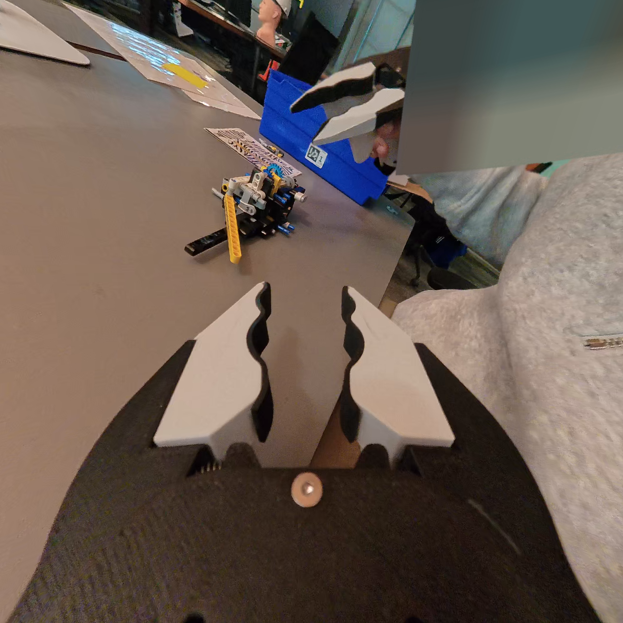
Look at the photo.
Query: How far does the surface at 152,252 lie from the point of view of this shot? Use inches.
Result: 8.3 inches.
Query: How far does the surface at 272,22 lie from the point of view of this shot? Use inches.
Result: 89.5 inches.
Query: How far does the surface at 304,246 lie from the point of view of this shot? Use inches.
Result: 13.0 inches.
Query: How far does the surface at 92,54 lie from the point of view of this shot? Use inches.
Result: 16.0 inches.
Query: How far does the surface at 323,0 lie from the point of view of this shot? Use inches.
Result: 174.7 inches.
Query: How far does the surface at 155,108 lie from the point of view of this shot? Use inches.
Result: 15.1 inches.
